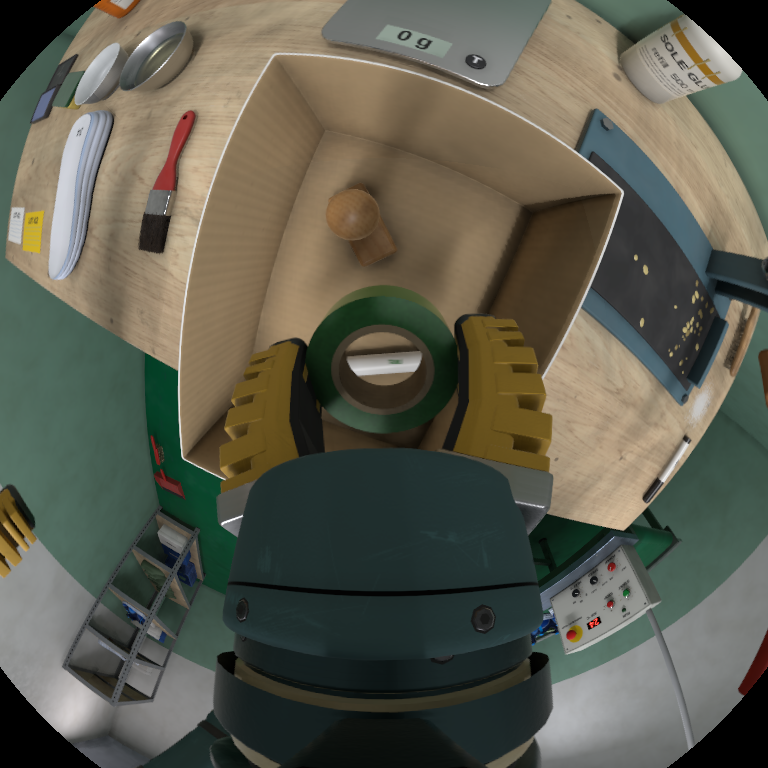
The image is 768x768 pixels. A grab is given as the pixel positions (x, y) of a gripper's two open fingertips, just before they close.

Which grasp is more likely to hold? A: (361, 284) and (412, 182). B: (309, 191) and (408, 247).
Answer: B

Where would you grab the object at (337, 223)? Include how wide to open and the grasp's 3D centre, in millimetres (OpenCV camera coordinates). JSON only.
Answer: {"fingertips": [[328, 248], [387, 191]], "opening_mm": 53, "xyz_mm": [-17, -104, 161]}

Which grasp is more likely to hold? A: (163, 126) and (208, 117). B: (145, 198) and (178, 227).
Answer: B

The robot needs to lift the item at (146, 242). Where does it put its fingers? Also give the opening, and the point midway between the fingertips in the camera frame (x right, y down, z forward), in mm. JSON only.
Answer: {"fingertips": [[148, 188], [185, 196]], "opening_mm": 63, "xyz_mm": [-219, -193, 183]}

